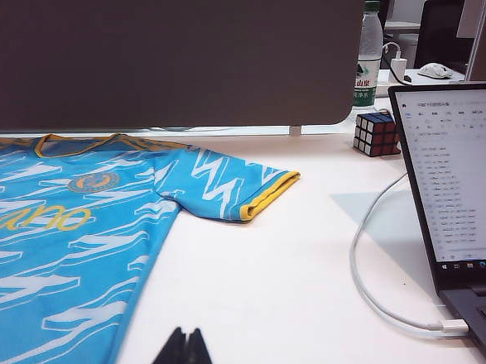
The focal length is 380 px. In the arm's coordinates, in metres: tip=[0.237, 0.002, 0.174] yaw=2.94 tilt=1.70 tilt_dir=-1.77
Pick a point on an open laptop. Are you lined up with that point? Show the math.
Open laptop: pixel (445, 181)
Where the gripper would land if lowered vertically: below the image
Gap right in the image ≈ 0.201 m
Gap up in the image ≈ 0.253 m
Image right, in the arm's axes = (cos(yaw), sin(yaw)) = (cos(2.94), sin(2.94)) = (-0.980, 0.200)
Image up, in the arm's axes = (-sin(yaw), cos(yaw)) = (-0.200, -0.980)
Move = gap right × image right + gap up × image up = 0.201 × (-0.980, 0.200) + 0.253 × (-0.200, -0.980) = (-0.248, -0.208) m
Goal = tip + move = (0.237, 0.002) + (-0.248, -0.208) = (-0.011, -0.206) m
Distance to move = √((-0.248)² + (-0.208)²) = 0.324 m
Lined up (within 0.02 m)? 0.324 ≥ 0.02, so no
